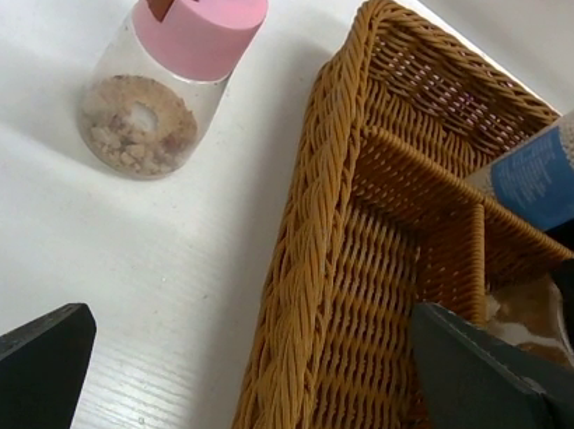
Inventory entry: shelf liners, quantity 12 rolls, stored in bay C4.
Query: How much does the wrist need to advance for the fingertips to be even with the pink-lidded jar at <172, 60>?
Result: About 12.0 cm.
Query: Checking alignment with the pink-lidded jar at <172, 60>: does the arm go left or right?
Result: Left.
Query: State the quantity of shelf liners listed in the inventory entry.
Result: The entry lists 12 rolls of shelf liners.
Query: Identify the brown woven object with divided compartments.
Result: It is a wicker basket.
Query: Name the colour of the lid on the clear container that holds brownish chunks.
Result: Pink.
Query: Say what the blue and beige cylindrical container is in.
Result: The blue and beige container is in the brown wicker basket.
